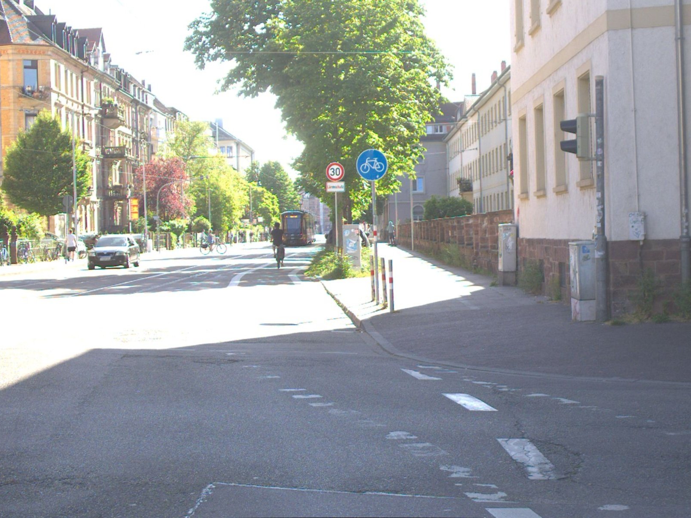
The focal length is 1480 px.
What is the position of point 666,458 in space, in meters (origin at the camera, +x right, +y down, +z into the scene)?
(2.12, 1.31, 9.79)

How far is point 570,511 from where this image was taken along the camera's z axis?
27.3ft

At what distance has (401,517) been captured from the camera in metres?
7.96

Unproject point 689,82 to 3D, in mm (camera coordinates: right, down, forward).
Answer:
(4483, -2280, 19255)

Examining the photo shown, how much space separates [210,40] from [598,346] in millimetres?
41164

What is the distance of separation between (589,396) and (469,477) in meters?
4.83

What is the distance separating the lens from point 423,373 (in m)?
16.2

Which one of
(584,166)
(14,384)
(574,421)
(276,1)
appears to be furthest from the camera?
(276,1)

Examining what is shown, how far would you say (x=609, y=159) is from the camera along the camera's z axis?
19.7 meters

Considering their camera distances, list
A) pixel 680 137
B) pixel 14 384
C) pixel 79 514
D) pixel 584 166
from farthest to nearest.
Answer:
pixel 584 166 > pixel 680 137 > pixel 14 384 > pixel 79 514

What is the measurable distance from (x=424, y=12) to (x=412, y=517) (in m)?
52.7

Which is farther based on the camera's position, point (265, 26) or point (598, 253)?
point (265, 26)

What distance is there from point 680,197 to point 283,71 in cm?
3640

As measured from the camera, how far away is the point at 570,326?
65.7 feet

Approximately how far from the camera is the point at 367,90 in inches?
2083

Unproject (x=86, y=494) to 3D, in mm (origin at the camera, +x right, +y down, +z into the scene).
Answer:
(-1487, 1345, 8493)

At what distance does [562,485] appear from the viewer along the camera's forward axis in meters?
9.00

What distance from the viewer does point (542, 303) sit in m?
24.9

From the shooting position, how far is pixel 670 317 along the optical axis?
19.2 meters

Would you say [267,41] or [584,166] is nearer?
[584,166]

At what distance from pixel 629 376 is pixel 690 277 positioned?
13.7ft

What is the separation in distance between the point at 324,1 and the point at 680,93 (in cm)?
3063

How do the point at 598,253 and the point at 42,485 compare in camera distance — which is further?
the point at 598,253
